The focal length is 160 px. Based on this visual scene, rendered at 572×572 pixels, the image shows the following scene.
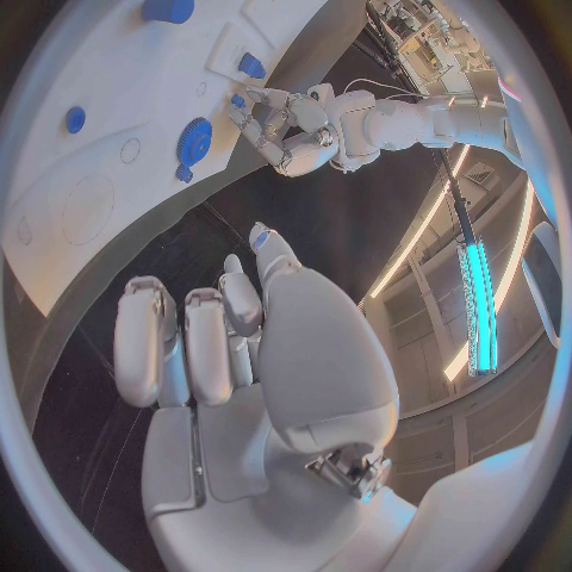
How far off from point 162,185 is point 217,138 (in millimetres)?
125

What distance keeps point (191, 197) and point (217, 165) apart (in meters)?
0.082

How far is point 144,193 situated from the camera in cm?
15.7

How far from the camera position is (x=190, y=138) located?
162mm

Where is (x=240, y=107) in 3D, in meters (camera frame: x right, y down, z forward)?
(-0.061, -0.218, 0.186)

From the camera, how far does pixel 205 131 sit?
0.176 metres

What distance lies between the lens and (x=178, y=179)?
0.698 feet

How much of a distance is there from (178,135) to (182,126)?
11 millimetres

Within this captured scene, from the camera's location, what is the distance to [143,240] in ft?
0.694

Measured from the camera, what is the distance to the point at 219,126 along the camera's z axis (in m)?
0.217

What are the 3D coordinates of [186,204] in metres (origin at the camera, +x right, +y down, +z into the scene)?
(-0.198, -0.137, 0.292)

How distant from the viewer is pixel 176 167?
0.624ft

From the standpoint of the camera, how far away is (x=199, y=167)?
0.821ft

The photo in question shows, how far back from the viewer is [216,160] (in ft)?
0.941

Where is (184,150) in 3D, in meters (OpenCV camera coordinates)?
(-0.129, -0.146, 0.167)
